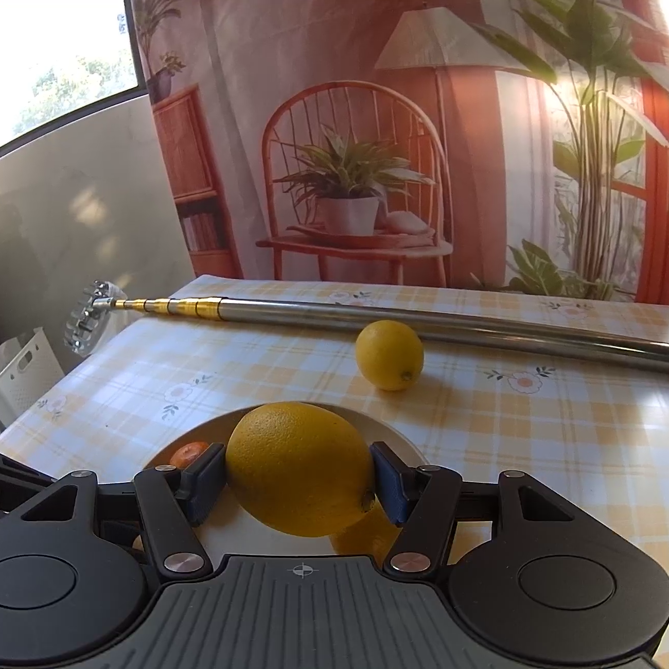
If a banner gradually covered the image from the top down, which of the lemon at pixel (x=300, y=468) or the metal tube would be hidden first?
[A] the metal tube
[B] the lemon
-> A
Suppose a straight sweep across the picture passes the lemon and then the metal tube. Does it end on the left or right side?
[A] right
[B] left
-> A
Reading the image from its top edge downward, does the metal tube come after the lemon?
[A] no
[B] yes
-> A
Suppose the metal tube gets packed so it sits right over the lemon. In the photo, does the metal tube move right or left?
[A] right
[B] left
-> B
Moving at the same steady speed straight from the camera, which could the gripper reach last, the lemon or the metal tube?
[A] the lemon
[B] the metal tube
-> B
